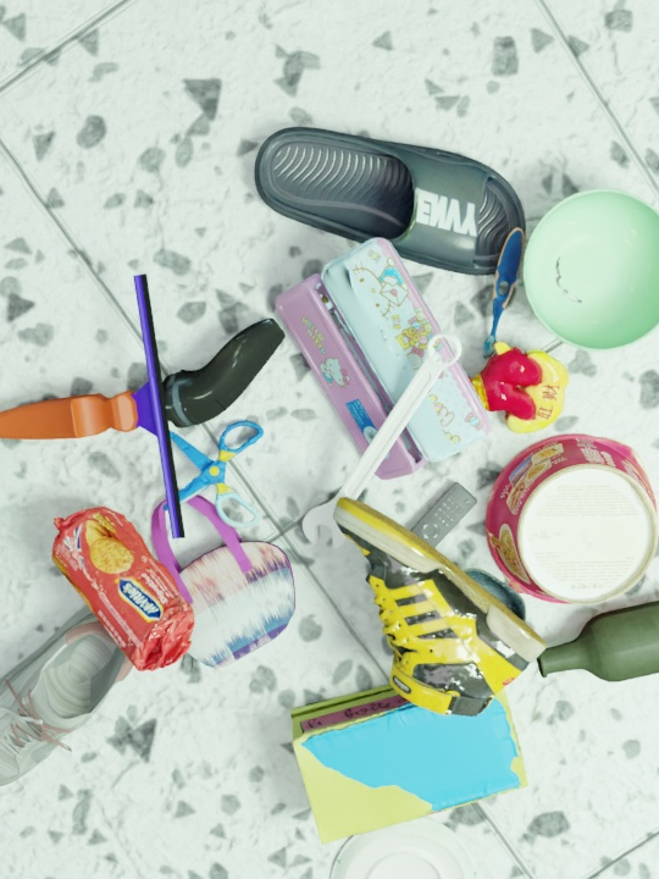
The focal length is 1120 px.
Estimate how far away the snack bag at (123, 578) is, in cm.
106.4
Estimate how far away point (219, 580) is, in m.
1.069
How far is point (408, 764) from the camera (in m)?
1.090
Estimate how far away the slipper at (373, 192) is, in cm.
104.7
